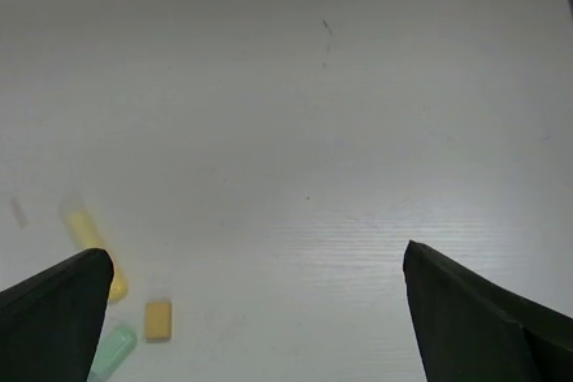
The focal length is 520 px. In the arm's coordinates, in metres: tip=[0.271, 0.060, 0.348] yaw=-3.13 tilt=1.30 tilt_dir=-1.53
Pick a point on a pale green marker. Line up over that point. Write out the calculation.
Pale green marker: at (113, 346)
Spot straight below the gripper: (317, 367)
Gap right in the image ≈ -0.183 m
Gap up in the image ≈ 0.020 m
Image right, in the arm's axes = (cos(yaw), sin(yaw)) = (cos(-3.13), sin(-3.13)) = (-1.000, -0.012)
Image up, in the arm's axes = (-sin(yaw), cos(yaw)) = (0.012, -1.000)
Move = gap right · image right + gap up · image up = -0.183 · (-1.000, -0.012) + 0.020 · (0.012, -1.000) = (0.183, -0.018) m
Target = tip + move = (0.271, 0.060) + (0.183, -0.018) = (0.454, 0.042) m
Distance to move = √(0.183² + (-0.018)²) = 0.184 m
Lined up already (within 0.02 m)? 0.184 ≥ 0.02, so no
